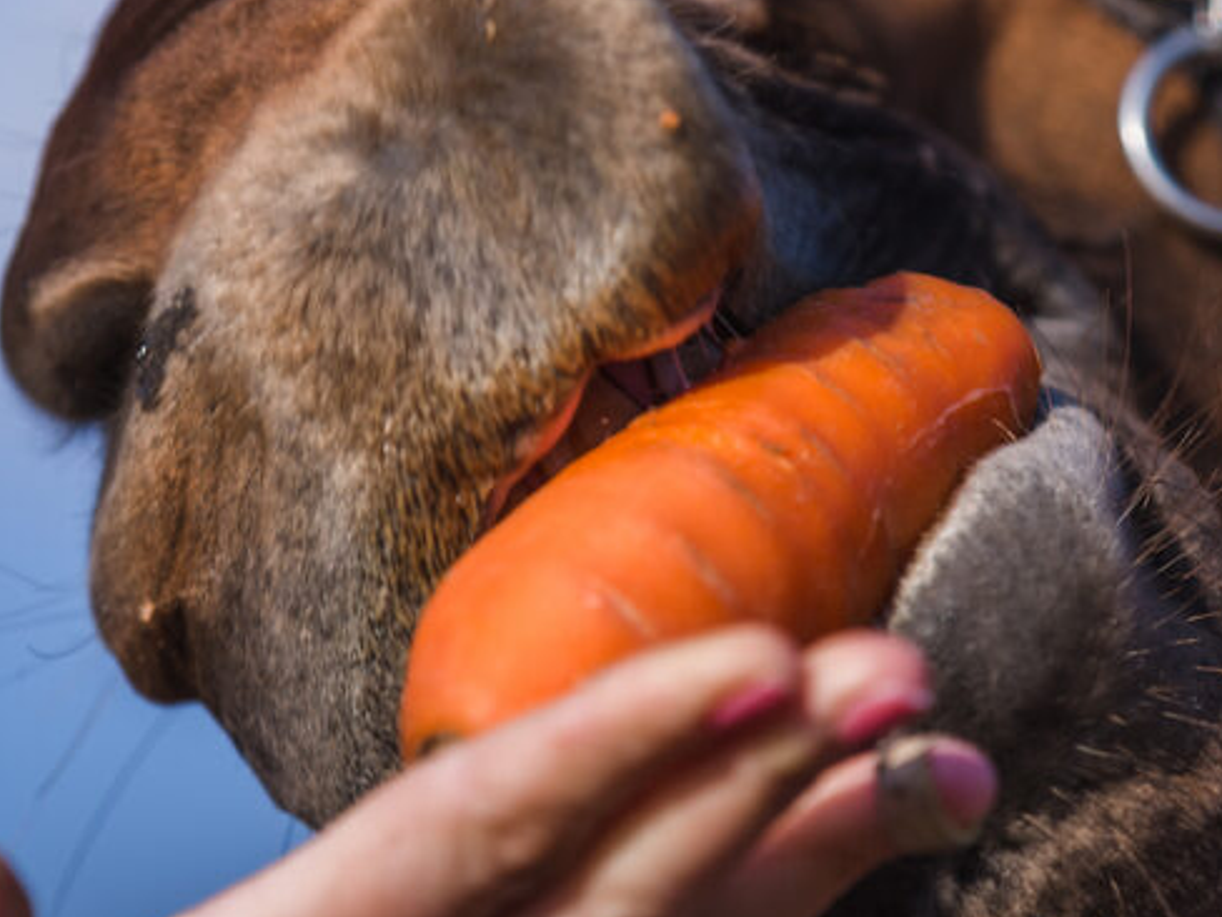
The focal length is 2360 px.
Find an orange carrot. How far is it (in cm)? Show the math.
Position in the image: (732, 502)
Endpoints: (404, 697), (1022, 329)
Apparent span = sqrt((1022 - 404)**2 + (697 - 329)**2) = 719 px
Physical span ~ 8.7 cm
Distance = focal length * physical span / apparent span = 2360 * 8.7 / 719 = 28.6 cm
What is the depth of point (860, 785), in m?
0.236
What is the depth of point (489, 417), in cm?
28.8
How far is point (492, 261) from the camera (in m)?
0.289
